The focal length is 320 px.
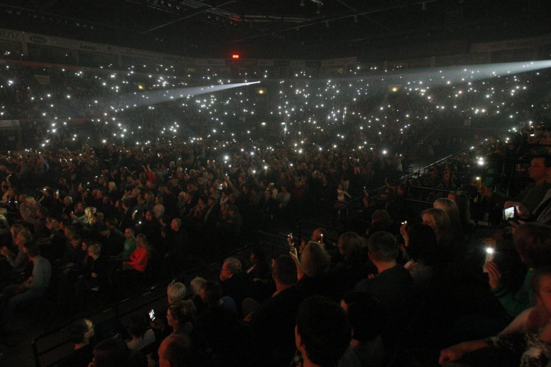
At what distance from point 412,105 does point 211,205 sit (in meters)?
25.0

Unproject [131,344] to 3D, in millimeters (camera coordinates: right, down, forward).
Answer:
(-1510, 1685, 3322)

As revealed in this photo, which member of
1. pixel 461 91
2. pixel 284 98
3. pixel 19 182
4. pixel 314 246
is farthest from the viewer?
pixel 284 98

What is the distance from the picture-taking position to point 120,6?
18266mm

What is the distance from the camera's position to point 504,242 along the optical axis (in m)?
3.24

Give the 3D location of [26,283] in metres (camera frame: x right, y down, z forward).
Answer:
(-4.09, 1.65, 5.23)

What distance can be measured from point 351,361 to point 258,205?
7.25 metres

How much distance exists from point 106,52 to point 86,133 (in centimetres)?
698

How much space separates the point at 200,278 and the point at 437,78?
29401 millimetres

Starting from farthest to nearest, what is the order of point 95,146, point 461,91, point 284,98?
point 284,98 > point 461,91 > point 95,146

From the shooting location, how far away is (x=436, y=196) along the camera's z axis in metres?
7.28

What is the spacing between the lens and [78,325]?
3391mm

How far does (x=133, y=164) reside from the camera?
47.4 feet

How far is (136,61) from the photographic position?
26875 millimetres

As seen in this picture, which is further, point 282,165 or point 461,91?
point 461,91

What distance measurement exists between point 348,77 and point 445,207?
1098 inches

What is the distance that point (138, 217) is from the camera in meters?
8.20

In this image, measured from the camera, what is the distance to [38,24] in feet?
70.2

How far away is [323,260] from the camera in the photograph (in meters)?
2.88

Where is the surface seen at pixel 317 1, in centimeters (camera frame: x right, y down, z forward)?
(193, -829, 1445)

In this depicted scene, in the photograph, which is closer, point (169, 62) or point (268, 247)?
point (268, 247)

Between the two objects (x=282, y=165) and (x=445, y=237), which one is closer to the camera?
(x=445, y=237)

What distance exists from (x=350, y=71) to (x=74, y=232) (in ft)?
92.2
